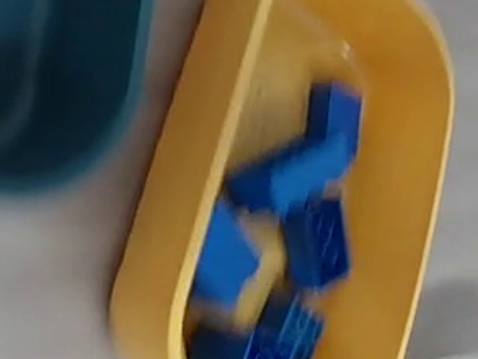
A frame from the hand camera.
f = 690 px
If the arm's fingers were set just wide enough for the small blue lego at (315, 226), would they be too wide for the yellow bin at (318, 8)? no
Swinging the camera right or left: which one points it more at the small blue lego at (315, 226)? right
